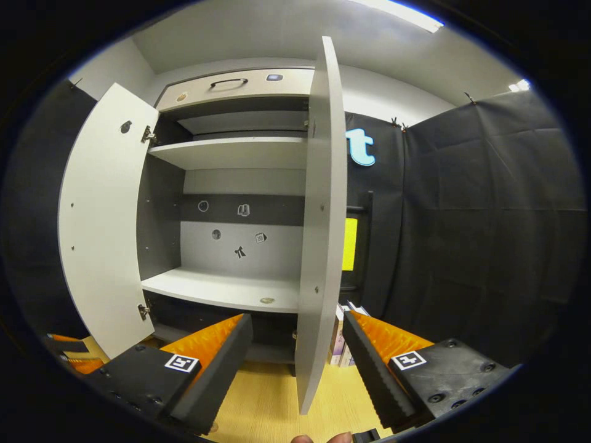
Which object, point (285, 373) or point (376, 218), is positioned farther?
point (376, 218)

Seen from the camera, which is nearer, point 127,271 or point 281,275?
point 127,271

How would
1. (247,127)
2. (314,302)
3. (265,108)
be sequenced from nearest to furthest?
1. (314,302)
2. (265,108)
3. (247,127)

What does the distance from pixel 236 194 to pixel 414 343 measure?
71.4 centimetres

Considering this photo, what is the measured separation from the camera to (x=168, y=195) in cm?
58.9

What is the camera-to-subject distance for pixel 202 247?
70.0 cm

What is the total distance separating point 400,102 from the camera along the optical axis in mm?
1171

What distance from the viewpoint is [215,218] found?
700mm

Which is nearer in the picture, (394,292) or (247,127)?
(247,127)

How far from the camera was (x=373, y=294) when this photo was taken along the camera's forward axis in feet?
3.37

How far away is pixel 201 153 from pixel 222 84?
10.05 inches

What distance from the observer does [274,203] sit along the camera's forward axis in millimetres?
703

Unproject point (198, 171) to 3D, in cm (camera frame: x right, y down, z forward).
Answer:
(-38.5, -22.7, 69.6)

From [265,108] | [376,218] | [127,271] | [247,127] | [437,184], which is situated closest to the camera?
[127,271]

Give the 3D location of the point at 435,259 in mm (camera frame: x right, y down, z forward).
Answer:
(700, 212, 787)

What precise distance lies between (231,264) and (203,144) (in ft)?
1.61

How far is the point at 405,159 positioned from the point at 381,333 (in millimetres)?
1286

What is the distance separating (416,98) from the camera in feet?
3.89

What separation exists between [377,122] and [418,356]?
1.43 metres

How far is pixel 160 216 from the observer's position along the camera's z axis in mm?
553

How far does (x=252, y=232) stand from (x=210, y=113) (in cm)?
49.7

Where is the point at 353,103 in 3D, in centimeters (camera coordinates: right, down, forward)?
(41.8, -97.7, 114.5)

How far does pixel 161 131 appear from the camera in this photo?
1.511 ft
